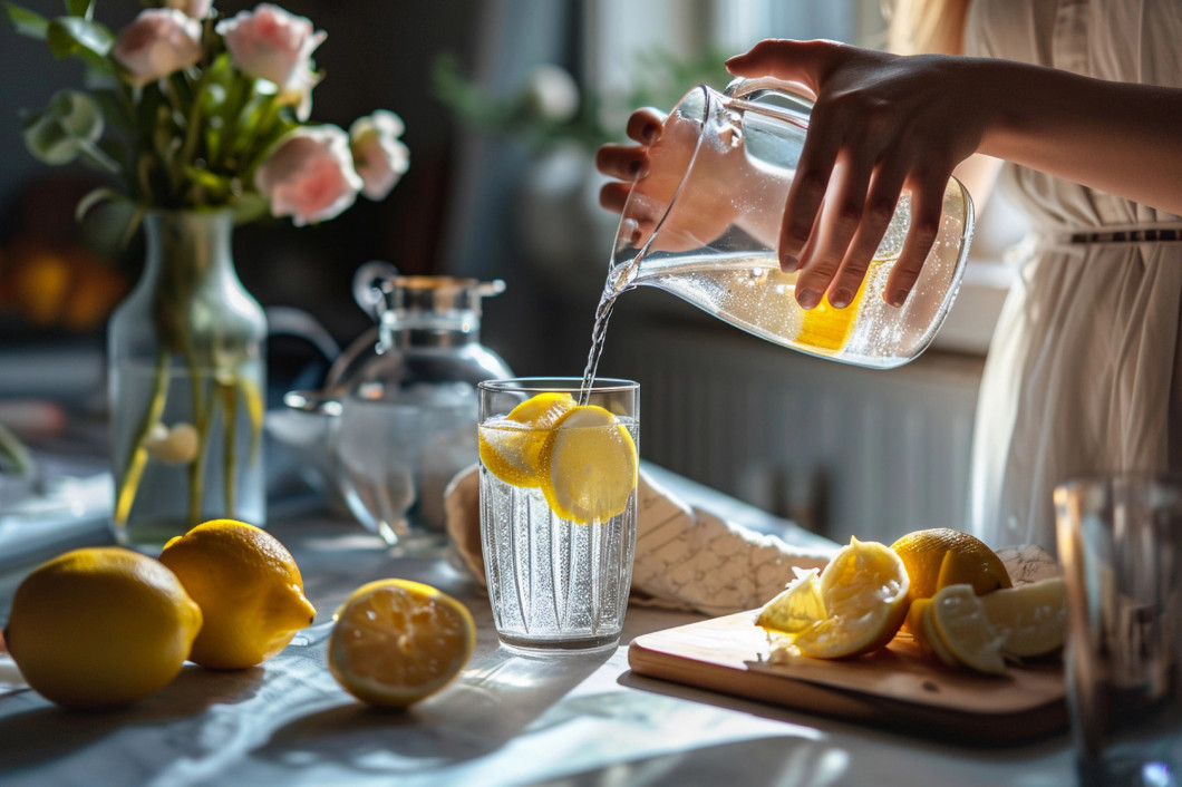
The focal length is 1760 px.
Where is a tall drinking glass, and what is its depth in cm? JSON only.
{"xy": [558, 509], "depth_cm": 93.2}
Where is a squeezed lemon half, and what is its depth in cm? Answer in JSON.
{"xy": [843, 603], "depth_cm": 89.5}
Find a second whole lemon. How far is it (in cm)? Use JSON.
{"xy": [239, 592], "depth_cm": 90.6}
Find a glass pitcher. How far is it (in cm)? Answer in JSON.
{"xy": [740, 232], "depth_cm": 98.8}
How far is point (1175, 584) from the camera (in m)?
0.712
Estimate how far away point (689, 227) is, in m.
0.963
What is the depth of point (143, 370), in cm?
129.3
